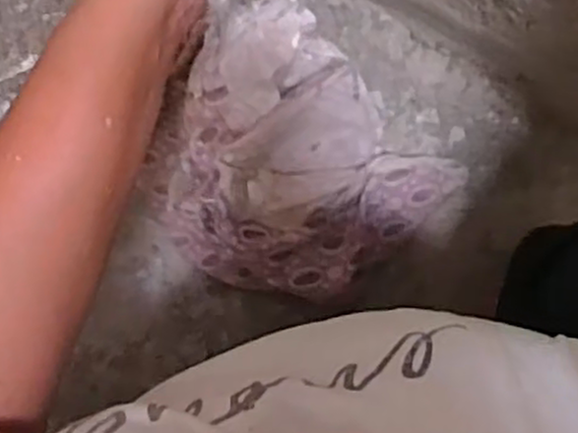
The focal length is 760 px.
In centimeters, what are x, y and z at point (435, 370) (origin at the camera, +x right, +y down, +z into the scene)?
(5.6, 5.9, 28.7)

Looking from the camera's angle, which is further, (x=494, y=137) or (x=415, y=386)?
(x=494, y=137)

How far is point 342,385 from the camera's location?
0.29 meters

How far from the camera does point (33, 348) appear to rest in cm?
33.6

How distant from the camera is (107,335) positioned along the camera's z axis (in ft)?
2.05

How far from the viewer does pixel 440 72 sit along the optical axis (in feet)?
2.05

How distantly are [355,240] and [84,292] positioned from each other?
279 mm

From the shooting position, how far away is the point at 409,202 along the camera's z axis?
24.65 inches

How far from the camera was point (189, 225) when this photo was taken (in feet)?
2.02

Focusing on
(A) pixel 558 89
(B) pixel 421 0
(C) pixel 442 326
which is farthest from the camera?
(A) pixel 558 89

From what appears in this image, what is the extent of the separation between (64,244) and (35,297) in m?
0.03

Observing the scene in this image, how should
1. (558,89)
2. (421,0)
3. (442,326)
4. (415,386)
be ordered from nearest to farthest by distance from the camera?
(415,386), (442,326), (421,0), (558,89)

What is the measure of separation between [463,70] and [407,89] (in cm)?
4.6

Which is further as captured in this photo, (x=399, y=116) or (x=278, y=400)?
(x=399, y=116)

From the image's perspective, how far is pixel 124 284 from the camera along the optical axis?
0.62 m

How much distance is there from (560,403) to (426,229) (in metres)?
0.38

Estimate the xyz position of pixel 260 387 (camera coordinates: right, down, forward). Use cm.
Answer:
(-1.1, 6.8, 29.8)

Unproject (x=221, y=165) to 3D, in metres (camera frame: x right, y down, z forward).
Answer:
(-0.048, -0.035, 0.553)

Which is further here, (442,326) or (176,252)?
(176,252)

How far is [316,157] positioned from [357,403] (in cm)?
32.1

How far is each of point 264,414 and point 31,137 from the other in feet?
0.52

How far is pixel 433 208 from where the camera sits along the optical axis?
63.0 cm

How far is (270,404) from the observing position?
28.8 centimetres
